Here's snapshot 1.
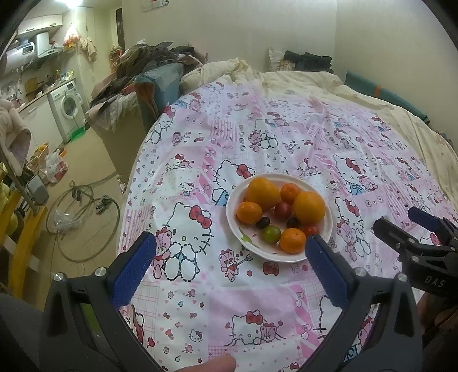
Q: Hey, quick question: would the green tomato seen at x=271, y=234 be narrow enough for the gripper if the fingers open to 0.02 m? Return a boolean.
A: False
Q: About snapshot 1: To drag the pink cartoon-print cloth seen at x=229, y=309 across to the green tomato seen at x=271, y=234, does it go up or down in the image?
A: Up
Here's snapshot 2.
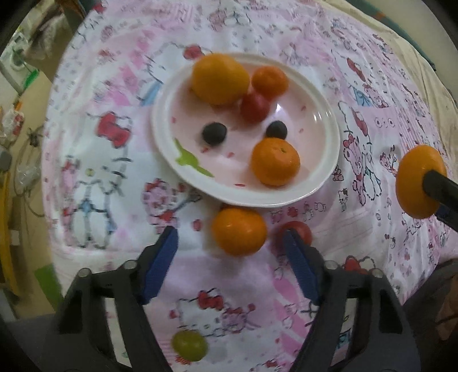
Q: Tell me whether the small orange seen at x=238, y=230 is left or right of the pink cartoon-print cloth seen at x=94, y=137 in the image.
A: Right
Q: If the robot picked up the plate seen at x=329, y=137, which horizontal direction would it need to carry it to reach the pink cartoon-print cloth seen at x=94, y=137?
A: Left
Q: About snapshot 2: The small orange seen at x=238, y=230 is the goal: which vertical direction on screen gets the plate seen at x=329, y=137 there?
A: Down
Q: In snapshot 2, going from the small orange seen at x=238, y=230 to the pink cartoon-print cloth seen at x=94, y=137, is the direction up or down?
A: Up
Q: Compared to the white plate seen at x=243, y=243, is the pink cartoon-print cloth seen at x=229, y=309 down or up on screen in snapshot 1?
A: Down
